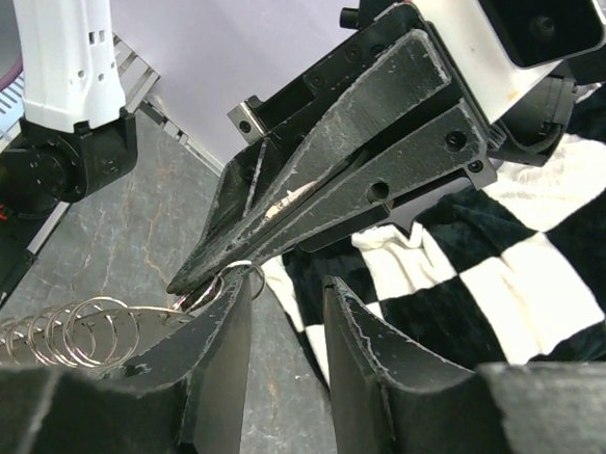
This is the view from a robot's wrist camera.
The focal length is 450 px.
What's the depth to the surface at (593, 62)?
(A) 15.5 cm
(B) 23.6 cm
A
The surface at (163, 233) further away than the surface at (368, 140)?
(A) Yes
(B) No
A
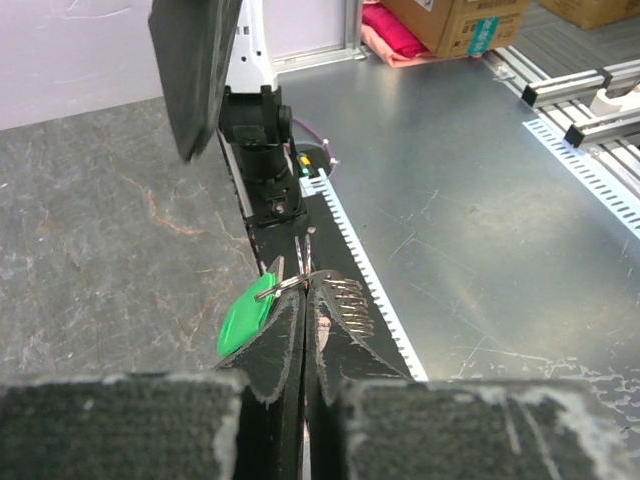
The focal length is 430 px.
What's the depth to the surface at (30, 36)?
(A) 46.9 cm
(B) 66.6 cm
B
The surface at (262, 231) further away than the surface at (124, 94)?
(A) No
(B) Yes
A
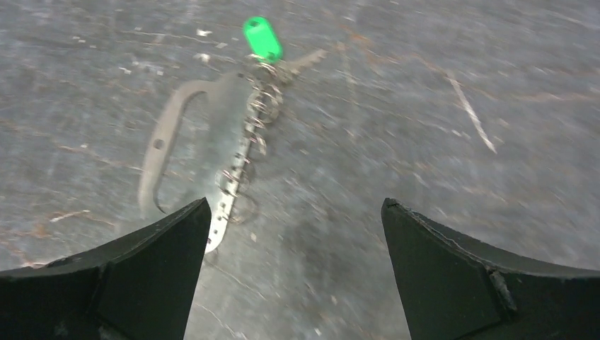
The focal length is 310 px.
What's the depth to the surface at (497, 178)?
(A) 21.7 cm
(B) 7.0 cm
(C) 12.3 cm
A
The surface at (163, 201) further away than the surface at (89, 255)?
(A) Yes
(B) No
A
